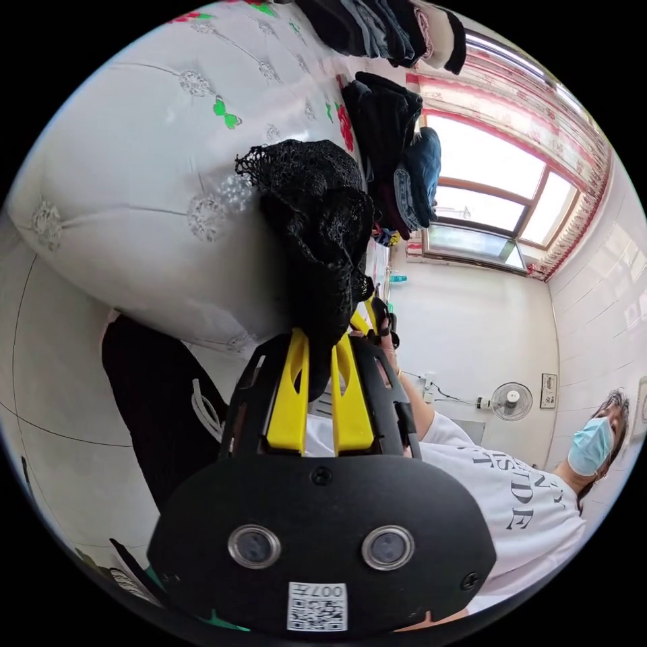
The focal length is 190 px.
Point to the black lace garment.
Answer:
(317, 222)

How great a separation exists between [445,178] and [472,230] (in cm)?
83.2

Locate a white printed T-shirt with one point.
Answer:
(518, 505)

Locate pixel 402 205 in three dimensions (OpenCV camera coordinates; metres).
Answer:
(0.309, -0.504, 0.629)

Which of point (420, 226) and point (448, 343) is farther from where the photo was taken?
point (448, 343)

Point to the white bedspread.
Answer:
(135,168)

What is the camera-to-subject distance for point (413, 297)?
220.5cm

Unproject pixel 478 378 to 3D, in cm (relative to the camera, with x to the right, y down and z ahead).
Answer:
(170.8, 53.9, 167.7)

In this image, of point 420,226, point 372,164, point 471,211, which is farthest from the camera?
point 471,211

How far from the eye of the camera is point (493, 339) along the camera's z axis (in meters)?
1.709

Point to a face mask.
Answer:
(592, 445)

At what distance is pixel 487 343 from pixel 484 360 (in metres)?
0.206

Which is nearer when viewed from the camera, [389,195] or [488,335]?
[389,195]

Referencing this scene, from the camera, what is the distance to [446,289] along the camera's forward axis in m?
2.066

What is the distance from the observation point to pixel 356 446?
0.061 meters

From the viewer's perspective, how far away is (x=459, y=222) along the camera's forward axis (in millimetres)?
1859

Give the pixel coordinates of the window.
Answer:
[491, 202]

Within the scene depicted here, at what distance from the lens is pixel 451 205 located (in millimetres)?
1751

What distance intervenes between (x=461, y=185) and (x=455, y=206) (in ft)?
1.198

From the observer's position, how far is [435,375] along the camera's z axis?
187.3 centimetres

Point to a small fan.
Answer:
[511, 401]

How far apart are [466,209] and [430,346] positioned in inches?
71.23

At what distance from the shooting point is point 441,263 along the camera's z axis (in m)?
2.120
